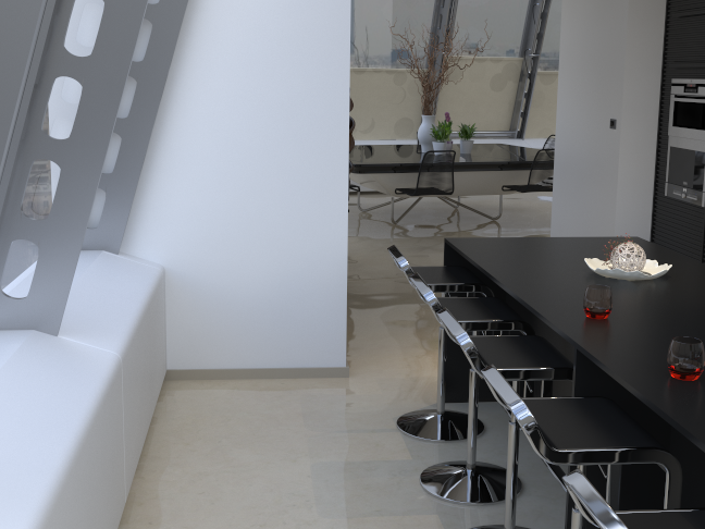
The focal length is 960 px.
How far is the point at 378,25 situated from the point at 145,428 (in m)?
9.74

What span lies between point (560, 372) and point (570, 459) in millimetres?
695

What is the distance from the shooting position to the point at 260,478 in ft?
13.2

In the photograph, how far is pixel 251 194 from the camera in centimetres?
512

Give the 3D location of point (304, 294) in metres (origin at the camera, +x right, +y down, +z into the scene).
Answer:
(-0.26, 0.16, 5.25)

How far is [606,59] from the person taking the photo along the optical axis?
7.08 metres

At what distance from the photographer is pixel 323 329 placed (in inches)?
209

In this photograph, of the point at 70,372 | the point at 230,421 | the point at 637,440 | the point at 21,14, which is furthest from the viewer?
the point at 230,421

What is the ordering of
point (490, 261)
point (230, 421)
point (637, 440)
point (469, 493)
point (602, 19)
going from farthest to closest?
point (602, 19), point (230, 421), point (490, 261), point (469, 493), point (637, 440)

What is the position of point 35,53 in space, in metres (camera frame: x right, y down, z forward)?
(-1.07, -0.71, 3.23)

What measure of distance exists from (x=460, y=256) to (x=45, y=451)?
105 inches

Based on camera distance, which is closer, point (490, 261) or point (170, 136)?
point (490, 261)

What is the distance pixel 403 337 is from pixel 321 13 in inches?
86.1

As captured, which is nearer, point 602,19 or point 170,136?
point 170,136

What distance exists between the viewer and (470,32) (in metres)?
13.6

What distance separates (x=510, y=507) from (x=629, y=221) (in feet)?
13.3

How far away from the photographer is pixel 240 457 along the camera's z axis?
4.23 meters

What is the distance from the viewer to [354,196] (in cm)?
1319

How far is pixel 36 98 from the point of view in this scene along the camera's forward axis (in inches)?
131

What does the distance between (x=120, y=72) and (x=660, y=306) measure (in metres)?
2.07

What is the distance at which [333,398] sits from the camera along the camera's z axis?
4998 mm

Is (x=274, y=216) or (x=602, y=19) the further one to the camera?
(x=602, y=19)

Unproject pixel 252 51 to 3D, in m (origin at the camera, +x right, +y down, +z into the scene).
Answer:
(-0.52, -1.10, 4.97)
